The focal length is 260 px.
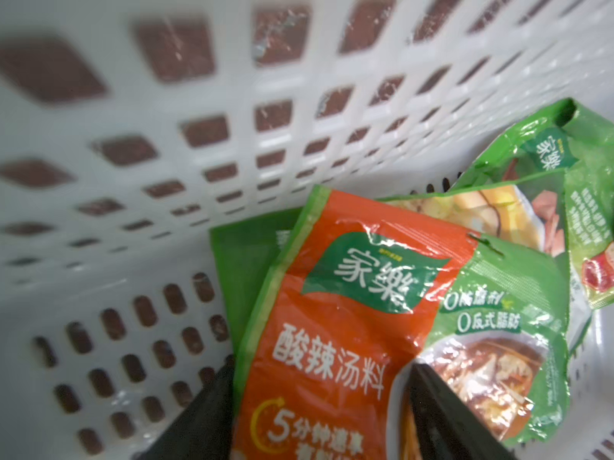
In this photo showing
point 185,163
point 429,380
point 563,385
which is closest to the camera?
point 185,163

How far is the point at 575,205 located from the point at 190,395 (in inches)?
7.40

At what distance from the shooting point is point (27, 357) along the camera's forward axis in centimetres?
8.7

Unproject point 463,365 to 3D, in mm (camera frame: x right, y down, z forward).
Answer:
(57, 46, 90)

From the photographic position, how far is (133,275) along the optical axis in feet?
0.300

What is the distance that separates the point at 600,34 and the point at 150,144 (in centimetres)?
12.1

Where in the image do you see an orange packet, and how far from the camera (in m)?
(338,318), 0.079 m

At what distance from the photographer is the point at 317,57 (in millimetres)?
45

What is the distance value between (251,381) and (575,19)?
12.2 centimetres

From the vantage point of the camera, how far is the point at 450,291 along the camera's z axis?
0.277 feet

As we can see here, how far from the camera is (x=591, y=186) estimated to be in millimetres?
117

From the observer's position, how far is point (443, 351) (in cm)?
8.7

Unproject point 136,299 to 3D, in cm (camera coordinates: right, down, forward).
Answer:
(-5.9, 2.3, 9.4)

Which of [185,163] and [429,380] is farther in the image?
[429,380]

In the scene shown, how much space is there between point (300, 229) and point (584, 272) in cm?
16.1

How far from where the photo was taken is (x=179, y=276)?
0.097 m

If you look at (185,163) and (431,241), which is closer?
(185,163)

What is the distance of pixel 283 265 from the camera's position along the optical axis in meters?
0.080
